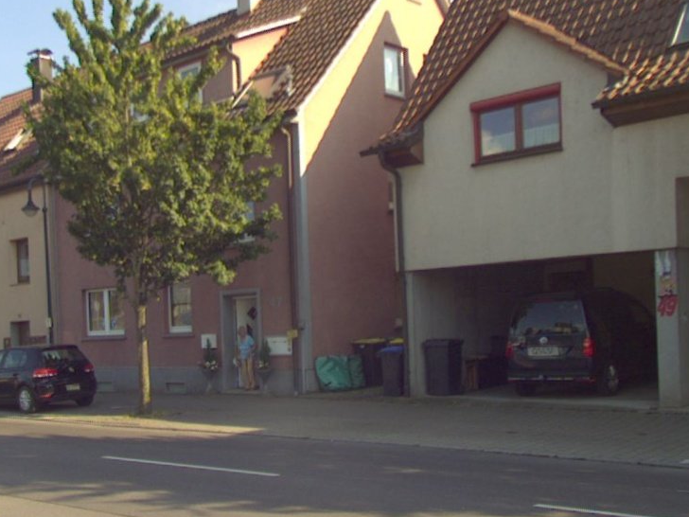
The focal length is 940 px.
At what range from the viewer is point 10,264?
27.4 m

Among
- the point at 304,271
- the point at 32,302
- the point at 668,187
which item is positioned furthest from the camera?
the point at 32,302

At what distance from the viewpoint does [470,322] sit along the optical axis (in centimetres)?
2033

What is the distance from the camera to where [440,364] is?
726 inches

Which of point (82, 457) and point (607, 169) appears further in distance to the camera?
point (607, 169)

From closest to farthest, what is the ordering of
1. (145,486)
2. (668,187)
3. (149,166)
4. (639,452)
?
(145,486), (639,452), (668,187), (149,166)

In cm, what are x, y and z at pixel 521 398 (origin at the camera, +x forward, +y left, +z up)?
(1781, -315, -249)

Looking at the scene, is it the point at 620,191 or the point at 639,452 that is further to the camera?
the point at 620,191

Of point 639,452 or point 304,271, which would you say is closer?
point 639,452

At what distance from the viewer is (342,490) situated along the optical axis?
9307mm

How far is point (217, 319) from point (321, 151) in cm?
441

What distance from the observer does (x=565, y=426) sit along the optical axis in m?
14.7

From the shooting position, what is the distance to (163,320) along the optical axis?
23170 mm

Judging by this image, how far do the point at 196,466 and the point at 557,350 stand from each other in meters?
7.91

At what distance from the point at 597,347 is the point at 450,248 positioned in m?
3.10

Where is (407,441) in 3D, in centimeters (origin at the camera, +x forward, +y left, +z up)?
(1380, -88, -257)

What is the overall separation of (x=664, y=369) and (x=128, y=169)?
10.8 m

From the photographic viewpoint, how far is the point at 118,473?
414 inches

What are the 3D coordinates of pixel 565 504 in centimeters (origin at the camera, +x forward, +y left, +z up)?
(867, -192, -213)

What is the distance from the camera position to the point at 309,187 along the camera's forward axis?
20.8 metres

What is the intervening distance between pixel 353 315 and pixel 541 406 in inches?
243

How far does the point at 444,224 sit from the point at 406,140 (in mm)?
1688

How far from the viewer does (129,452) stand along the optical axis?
12.9 metres
